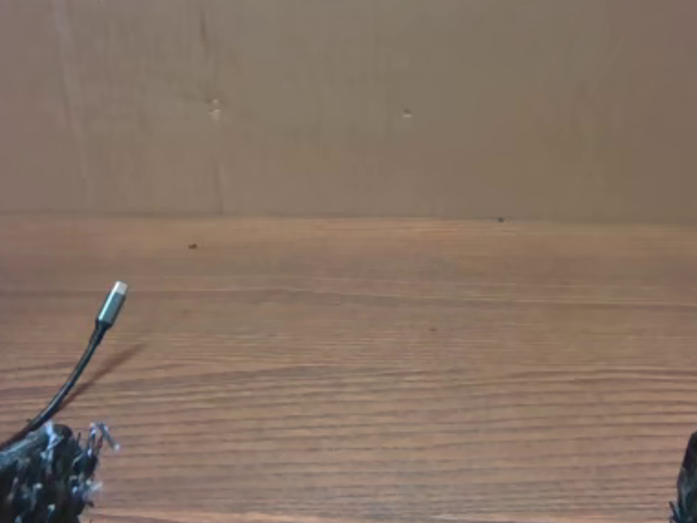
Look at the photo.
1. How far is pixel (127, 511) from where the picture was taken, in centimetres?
Close to 31.5 cm.
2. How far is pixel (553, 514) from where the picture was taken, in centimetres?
Close to 29.7 cm.
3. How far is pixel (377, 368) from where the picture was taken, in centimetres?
Close to 40.7 cm.
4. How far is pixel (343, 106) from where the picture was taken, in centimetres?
Close to 58.6 cm.
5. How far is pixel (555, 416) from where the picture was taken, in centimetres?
Close to 35.8 cm.
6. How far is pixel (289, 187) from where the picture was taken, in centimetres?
Close to 62.9 cm.
